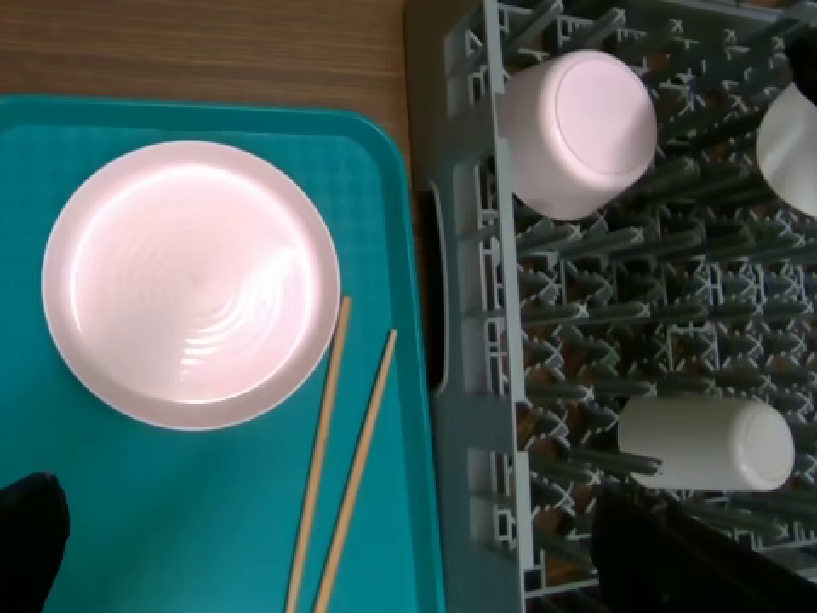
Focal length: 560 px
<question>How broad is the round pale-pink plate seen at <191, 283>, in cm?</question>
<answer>About 18.7 centimetres across.</answer>
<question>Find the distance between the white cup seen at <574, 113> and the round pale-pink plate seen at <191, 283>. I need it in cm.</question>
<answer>Roughly 27.6 centimetres in a straight line.</answer>
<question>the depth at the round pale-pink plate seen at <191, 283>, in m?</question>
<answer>It's about 0.369 metres away.</answer>
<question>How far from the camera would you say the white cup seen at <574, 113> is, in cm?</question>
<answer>Roughly 36.1 centimetres from the viewpoint.</answer>
